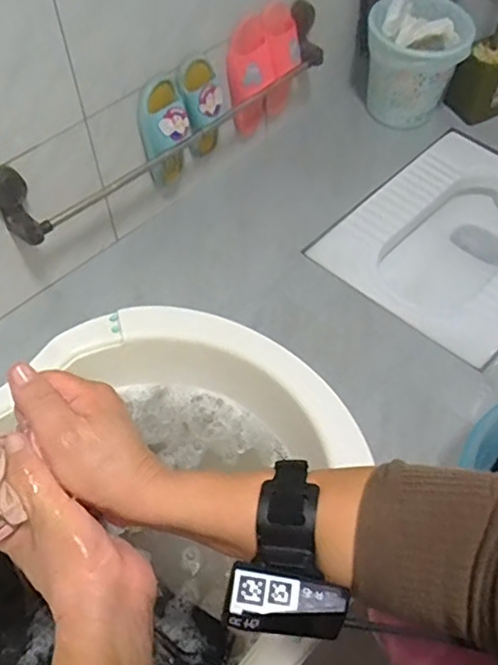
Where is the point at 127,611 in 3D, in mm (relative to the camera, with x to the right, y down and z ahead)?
(-70, 160, 319)

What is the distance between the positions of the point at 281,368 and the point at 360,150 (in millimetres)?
876

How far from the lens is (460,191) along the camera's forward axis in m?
1.428

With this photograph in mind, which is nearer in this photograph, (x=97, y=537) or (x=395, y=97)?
(x=97, y=537)

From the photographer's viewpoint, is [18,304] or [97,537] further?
[18,304]

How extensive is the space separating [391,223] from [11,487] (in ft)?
3.690

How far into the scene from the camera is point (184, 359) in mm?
842

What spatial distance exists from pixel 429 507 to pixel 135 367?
0.617 meters

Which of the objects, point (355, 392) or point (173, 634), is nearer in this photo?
point (173, 634)

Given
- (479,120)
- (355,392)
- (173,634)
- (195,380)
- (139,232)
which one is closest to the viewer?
(173,634)

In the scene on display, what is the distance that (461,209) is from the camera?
4.816 ft

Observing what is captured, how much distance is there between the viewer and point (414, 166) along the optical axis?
1405mm

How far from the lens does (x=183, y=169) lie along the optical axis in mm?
1285

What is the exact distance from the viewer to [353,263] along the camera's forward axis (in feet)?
4.023

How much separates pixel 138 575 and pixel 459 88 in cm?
154.1

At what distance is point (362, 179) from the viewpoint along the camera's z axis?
1460mm

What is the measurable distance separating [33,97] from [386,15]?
864 mm

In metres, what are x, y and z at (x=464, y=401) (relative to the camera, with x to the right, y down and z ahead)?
(0.377, 0.121, 1.001)

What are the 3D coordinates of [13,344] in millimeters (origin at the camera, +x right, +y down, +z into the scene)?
(-421, 24, 1047)

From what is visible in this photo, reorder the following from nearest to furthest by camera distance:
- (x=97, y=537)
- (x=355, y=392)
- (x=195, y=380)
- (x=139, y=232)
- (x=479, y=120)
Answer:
(x=97, y=537)
(x=195, y=380)
(x=355, y=392)
(x=139, y=232)
(x=479, y=120)

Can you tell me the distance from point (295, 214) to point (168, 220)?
31.9 cm

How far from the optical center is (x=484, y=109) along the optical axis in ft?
5.062

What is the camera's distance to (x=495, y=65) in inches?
55.68
